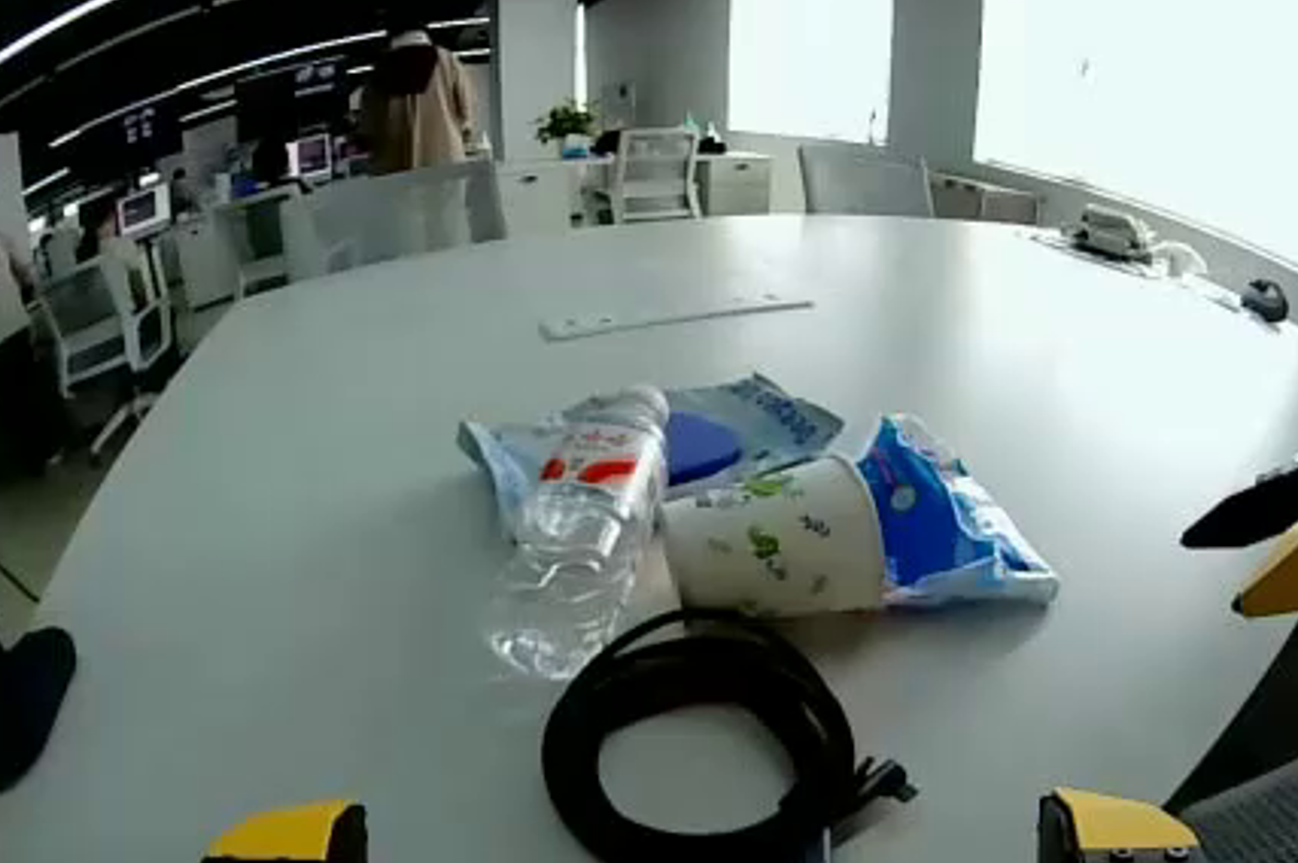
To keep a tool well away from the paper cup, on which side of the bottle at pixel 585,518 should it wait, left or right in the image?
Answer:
left
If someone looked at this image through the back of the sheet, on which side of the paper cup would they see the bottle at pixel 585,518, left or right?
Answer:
right
